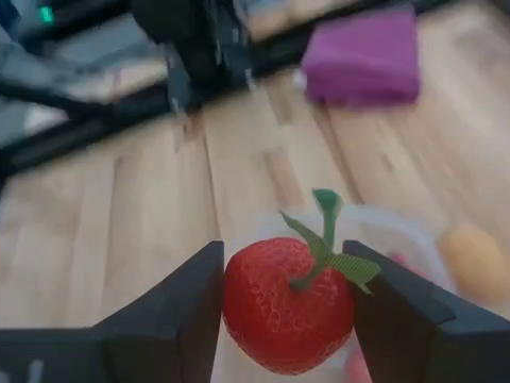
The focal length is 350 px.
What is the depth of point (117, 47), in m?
0.781
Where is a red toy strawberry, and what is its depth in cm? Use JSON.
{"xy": [288, 303], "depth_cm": 9.0}
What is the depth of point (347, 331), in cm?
9.5
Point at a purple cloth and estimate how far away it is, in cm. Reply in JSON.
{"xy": [360, 63], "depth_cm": 38.6}
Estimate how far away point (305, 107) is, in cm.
42.5
